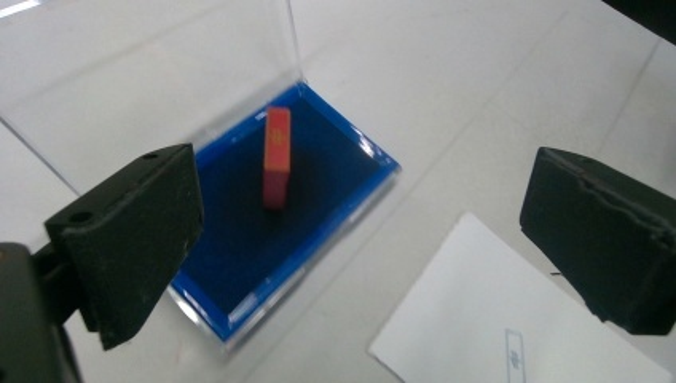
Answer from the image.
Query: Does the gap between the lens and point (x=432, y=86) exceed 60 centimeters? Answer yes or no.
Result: no
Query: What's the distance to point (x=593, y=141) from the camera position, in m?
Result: Maybe 0.278 meters.
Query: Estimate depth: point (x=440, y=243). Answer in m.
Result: I'd estimate 0.208 meters.
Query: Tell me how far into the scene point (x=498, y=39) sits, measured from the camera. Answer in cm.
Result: It's 31.1 centimeters away.
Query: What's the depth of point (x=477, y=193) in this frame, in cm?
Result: 23.0 centimeters from the camera.
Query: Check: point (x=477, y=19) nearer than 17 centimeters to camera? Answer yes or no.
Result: no
